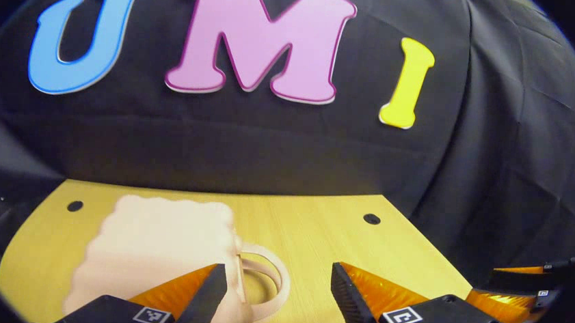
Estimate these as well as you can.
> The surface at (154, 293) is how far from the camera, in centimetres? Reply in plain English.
The surface at (154, 293) has a depth from the camera of 8.1cm.
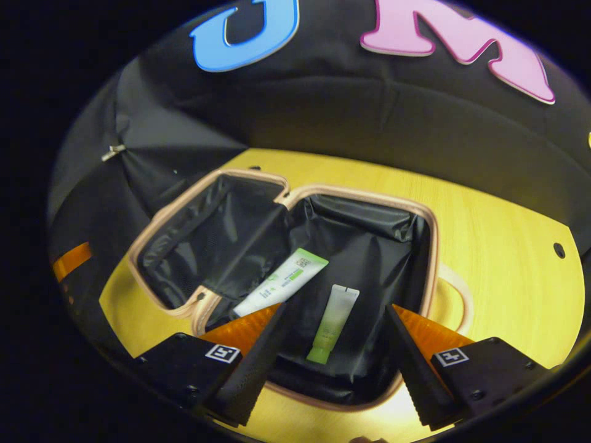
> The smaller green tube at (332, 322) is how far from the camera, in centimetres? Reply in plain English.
The smaller green tube at (332, 322) has a depth from the camera of 20.7cm.
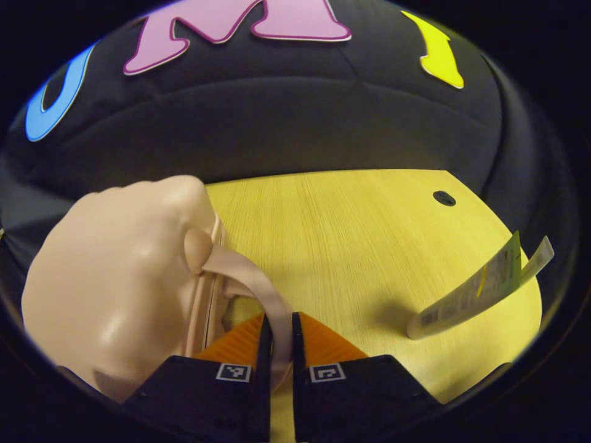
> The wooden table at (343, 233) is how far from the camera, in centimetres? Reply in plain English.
The wooden table at (343, 233) has a depth from the camera of 27.1cm.
